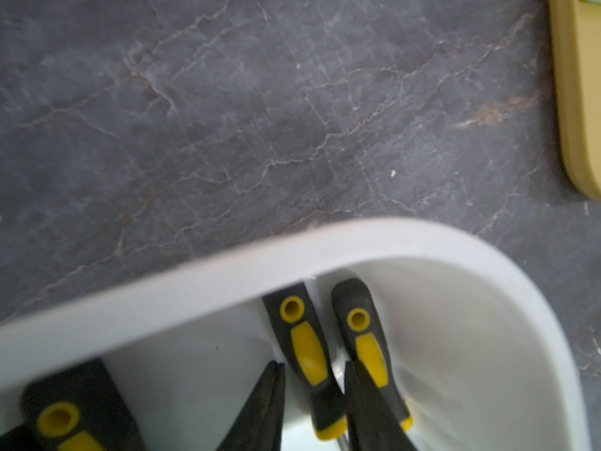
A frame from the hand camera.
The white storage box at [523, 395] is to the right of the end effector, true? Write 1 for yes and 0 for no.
1
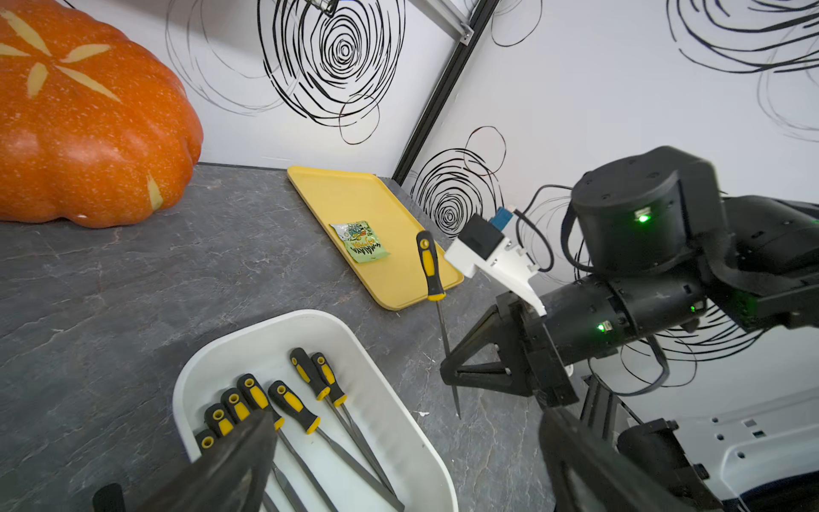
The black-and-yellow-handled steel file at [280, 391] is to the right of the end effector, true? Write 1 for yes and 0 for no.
0
